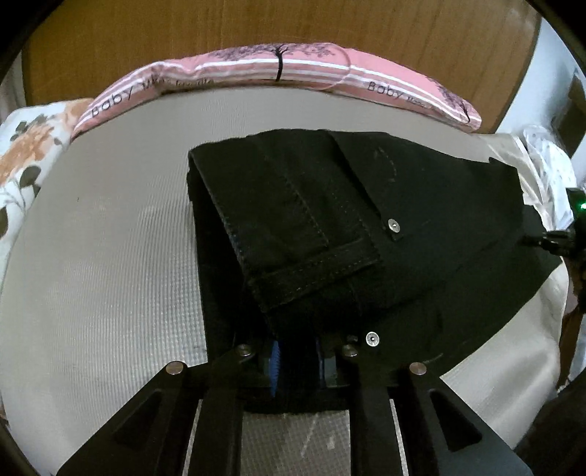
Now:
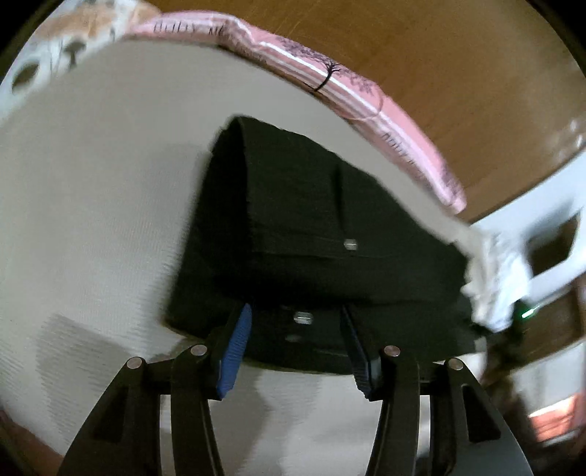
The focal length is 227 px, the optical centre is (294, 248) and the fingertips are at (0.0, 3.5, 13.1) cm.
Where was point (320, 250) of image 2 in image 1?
[354, 262]
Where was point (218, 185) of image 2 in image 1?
[210, 233]
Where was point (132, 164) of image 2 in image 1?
[124, 256]
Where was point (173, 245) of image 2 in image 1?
[193, 321]
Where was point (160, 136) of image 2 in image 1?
[140, 213]
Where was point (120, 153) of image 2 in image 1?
[109, 250]
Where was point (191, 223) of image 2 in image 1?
[200, 289]
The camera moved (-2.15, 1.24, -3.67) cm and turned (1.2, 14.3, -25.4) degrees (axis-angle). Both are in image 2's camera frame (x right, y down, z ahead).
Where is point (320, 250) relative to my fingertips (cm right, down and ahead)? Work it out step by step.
Match in image 1: (354, 262)
Lens distortion: small
With the camera's turn undone = (354, 262) rotated by (-1.2, -14.3, 25.4) degrees = (285, 278)
Shift in x = 285 - 320 = -35 px
Pixels from centre = 285 - 294 = -9 px
Depth = (focal length * move right - pixels from centre * move ahead) / shift = (227 * (-2.15) - (-9) * (-3.67)) / (-35) = (-488.05 - 33.03) / (-35) = -521.08 / (-35) = 14.9 cm
Right of the camera = (x - centre x) * depth / focal length = (320 - 294) * 14.9 / 227 = 1.7 cm
Down from the camera = (y - centre y) * depth / focal length = (250 - 248) * 14.9 / 227 = 0.1 cm
Offset = (right, down, depth) - fingertips = (1.7, 0.1, 14.9) - (0.0, 3.5, 13.1) = (1.7, -3.4, 1.8) cm
Between the fingers? no
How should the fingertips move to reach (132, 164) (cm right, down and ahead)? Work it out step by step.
Match in image 1: (124, 256)
Lens distortion: large, but it has little effect on this depth
With the camera's turn undone = (124, 256) rotated by (-1.2, -14.3, 25.4) degrees = (32, 156)
Shift in x = 32 - 132 = -100 px
Pixels from centre = 32 - 294 = -262 px
Depth = (focal length * move right - pixels from centre * move ahead) / shift = (227 * (-2.15) - (-262) * (-3.67)) / (-100) = (-488.05 - 961.54) / (-100) = -1449.59 / (-100) = 14.5 cm
Right of the camera ≈ -13.6 cm
Down from the camera ≈ -7.0 cm
Offset = (right, down, depth) - fingertips = (-13.6, -7.0, 14.5) - (0.0, 3.5, 13.1) = (-13.6, -10.5, 1.4) cm
Between the fingers? no
